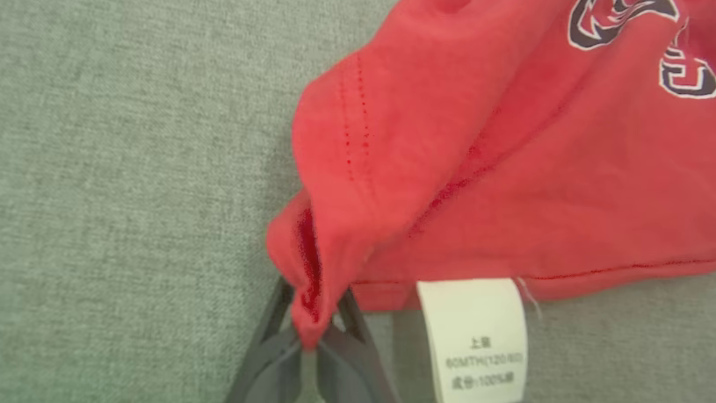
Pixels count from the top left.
Prompt: What is the depth value of the spot at (603, 400)? A rough figure will do. Use a full sentence.
Response: The estimated depth of the spot at (603, 400) from the camera is 131 millimeters.

Prompt: What depth does the camera see the spot at (149, 126) at? A rough figure will do. Use a full sentence.
Response: From where the picture was taken, the spot at (149, 126) is about 117 millimeters away.

Prompt: What distance separates the spot at (682, 226) from the camera? A rough figure will do. Use a full sentence.
Response: From the viewpoint of this photo, the spot at (682, 226) is 178 millimeters away.

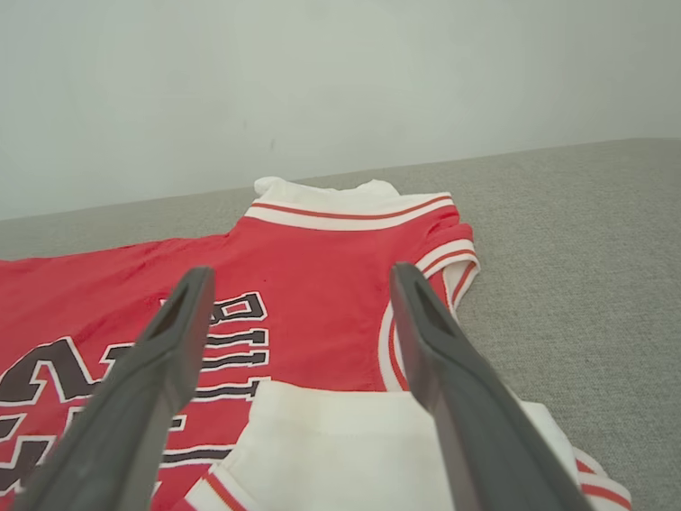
Prompt: What is the depth value of the folded sleeve located at (335, 468)? A rough figure will do. Use a full sentence.
Response: The estimated depth of the folded sleeve located at (335, 468) from the camera is 180 millimeters.

Prompt: What depth does the camera see the spot at (385, 505) at? A rough figure will do. Use a full sentence.
Response: From where the picture was taken, the spot at (385, 505) is about 165 millimeters away.

Prompt: What distance separates the spot at (113, 295) from the camera? A rough figure will do. Use a full sentence.
Response: From the viewpoint of this photo, the spot at (113, 295) is 302 millimeters away.

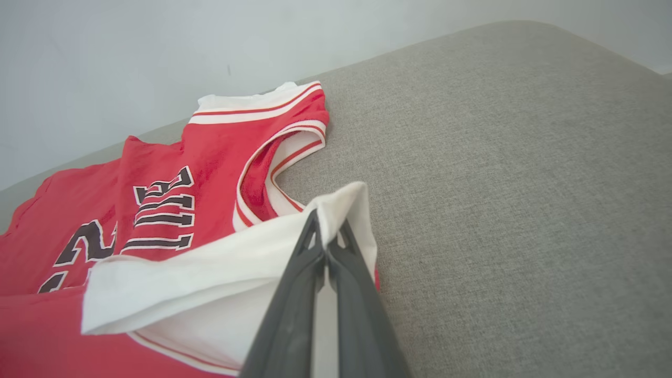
Prompt: What is the depth value of the spot at (233, 121)? A rough figure will do. Use a full sentence.
Response: The estimated depth of the spot at (233, 121) from the camera is 262 millimeters.

Prompt: What depth does the camera see the spot at (461, 342) at? A rough figure will do. Use a full sentence.
Response: From where the picture was taken, the spot at (461, 342) is about 120 millimeters away.

Prompt: What distance separates the spot at (426, 74) from the camera? A rough figure will do. Use a full sentence.
Response: From the viewpoint of this photo, the spot at (426, 74) is 269 millimeters away.

